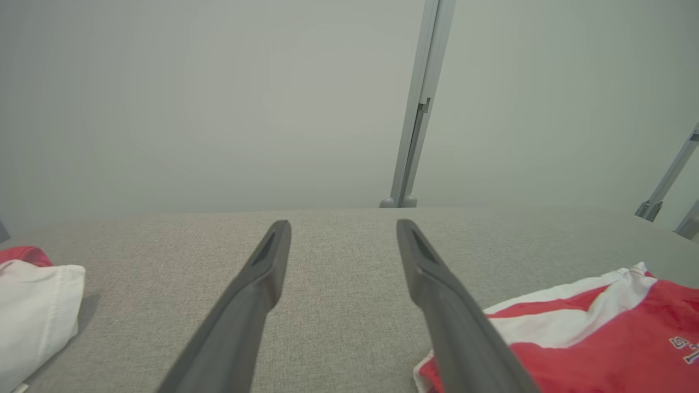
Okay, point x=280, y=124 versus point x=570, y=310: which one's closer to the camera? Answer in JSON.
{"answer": "point x=570, y=310"}
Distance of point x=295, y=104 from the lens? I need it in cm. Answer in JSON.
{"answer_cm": 58.6}
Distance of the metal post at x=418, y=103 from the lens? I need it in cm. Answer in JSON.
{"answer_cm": 64.9}
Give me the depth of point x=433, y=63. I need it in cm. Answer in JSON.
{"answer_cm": 61.2}
